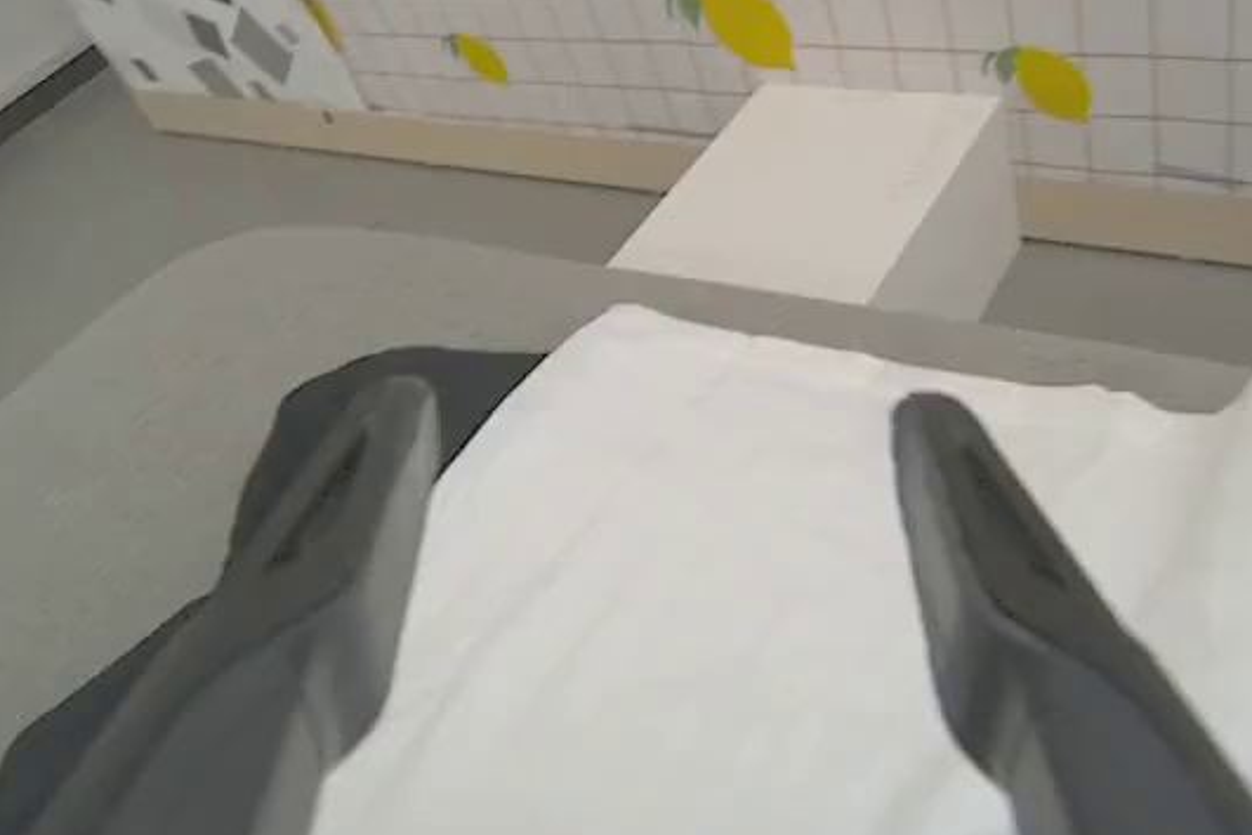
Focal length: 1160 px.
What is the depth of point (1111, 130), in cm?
87.6
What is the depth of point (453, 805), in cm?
31.4
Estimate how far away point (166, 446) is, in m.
0.505
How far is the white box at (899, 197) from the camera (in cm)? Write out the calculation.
True size ≈ 26.5 cm
Opposite edges: (689, 172), (1014, 212)
Size in the image = √((1014 − 689)² + (212 − 172)²) = 327 px
Depth = focal length × true size / size in the image = 1160 × 26.5 / 327 = 94.0 cm
